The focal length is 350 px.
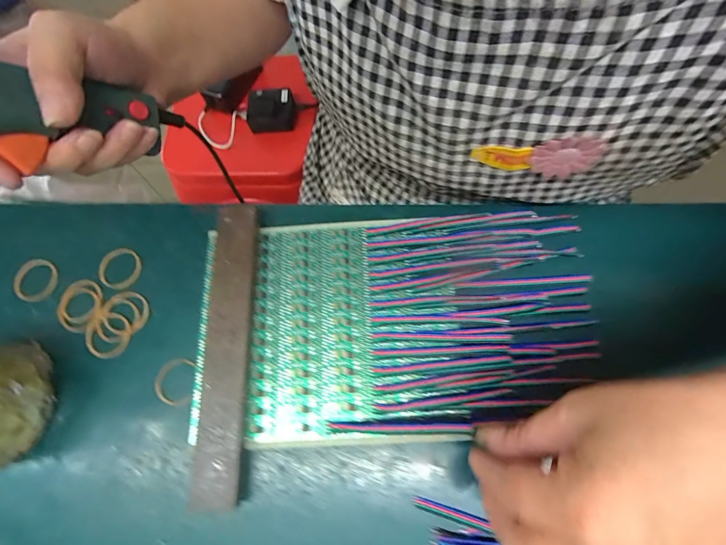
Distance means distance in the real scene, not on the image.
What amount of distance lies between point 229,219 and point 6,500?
0.779ft

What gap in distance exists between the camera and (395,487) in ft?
0.765

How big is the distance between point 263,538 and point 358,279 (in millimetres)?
182

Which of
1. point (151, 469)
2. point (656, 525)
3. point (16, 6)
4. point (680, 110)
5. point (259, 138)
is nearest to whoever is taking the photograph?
point (656, 525)

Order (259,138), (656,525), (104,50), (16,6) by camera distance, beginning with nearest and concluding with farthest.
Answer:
(656,525) → (104,50) → (259,138) → (16,6)

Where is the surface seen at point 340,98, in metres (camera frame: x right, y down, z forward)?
(-0.016, -0.123, 0.250)

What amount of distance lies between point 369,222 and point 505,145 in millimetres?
116

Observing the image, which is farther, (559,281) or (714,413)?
(559,281)

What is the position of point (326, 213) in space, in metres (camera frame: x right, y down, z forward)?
(-0.032, -0.051, 0.302)

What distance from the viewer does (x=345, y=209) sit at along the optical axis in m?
0.302

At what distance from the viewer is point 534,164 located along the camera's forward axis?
0.222 metres

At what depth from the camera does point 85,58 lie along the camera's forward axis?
20.3 cm

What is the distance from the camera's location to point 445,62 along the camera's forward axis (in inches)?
7.20

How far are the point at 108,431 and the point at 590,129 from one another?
36.3 centimetres

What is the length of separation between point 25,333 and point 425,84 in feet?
1.103

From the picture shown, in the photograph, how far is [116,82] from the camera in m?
0.229

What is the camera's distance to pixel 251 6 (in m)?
0.333

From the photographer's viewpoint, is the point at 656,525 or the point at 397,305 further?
the point at 397,305

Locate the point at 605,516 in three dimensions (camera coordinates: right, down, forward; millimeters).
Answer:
(84, 85, 122)

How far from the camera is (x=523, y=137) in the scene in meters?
0.208

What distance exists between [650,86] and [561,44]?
0.162 feet

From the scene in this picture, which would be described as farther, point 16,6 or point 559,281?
point 16,6

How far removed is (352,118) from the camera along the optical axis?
0.853ft
